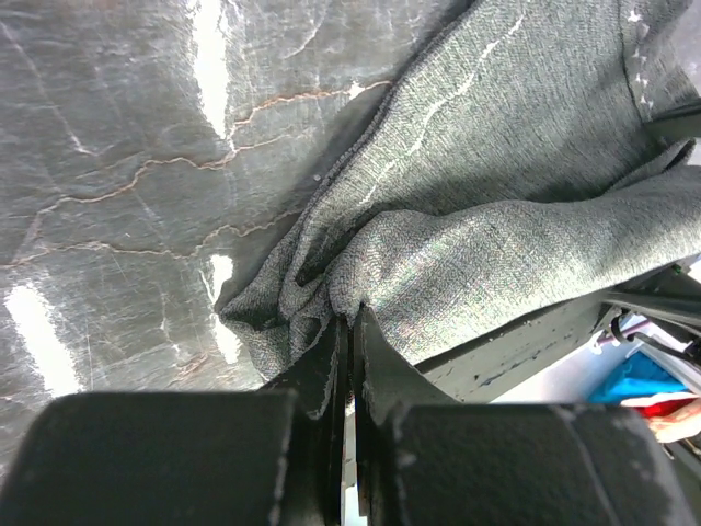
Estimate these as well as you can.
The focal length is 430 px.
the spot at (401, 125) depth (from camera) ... 5.2 inches
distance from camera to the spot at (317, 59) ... 4.2 inches
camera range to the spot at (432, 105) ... 5.3 inches
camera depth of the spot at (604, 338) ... 21.2 inches
